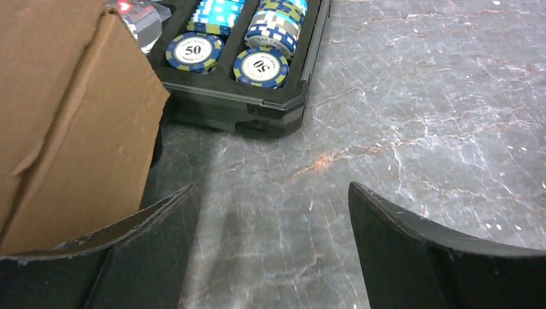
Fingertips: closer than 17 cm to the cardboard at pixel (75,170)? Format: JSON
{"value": true}

